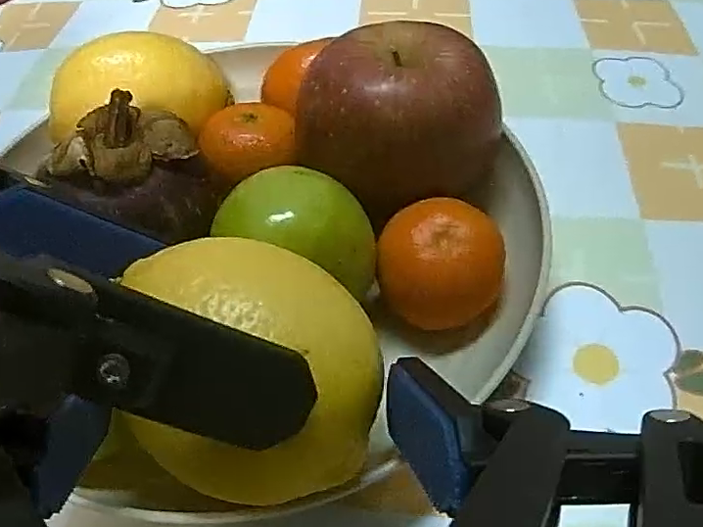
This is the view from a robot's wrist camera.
If the plate at (x=477, y=353) were dragged vertically to the bottom of the photo, would the bottom-left quarter contain it?
(1) yes
(2) no
Answer: 2
Between the plate at (x=477, y=353) and the image centre, which has the larger pixel x-coordinate, the object or the centre?
(1) the centre
(2) the object
Answer: 2
